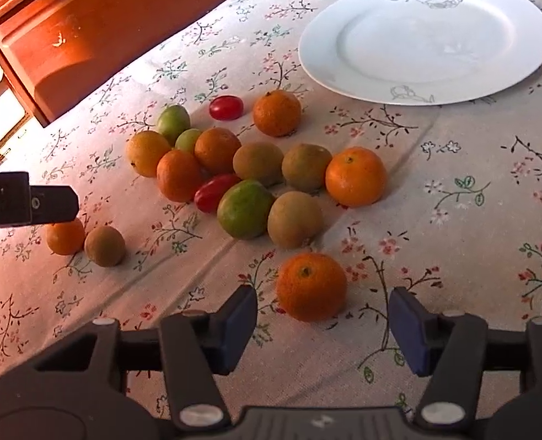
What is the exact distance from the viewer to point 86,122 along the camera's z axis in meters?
0.391

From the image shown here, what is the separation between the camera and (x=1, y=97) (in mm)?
473

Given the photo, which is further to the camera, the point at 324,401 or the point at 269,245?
the point at 269,245

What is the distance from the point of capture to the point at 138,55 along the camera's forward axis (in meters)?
0.452

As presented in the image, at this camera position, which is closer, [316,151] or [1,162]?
[316,151]

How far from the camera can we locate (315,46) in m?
0.312

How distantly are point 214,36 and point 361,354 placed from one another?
37.3 centimetres

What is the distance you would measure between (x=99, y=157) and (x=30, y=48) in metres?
0.182

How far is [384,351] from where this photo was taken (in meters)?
0.166

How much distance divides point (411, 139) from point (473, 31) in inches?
5.15

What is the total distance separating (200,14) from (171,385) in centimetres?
49.4

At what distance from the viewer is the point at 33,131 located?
54.4 cm

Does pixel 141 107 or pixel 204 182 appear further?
pixel 141 107

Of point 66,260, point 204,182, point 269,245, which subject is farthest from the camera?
point 66,260

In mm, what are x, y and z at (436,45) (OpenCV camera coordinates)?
(125, -134, 277)

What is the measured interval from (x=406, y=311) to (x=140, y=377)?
15.3cm

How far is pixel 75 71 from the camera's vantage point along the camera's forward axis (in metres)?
0.419

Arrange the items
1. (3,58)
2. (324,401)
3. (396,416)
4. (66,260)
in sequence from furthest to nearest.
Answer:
(3,58), (66,260), (324,401), (396,416)

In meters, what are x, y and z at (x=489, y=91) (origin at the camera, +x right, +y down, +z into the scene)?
(0.133, -0.078, 0.217)

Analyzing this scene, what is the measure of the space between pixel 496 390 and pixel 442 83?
19.4cm

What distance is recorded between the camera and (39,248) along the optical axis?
0.942ft

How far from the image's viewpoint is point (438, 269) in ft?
0.587

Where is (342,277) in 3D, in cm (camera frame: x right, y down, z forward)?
(3.1, 2.5, 17.7)
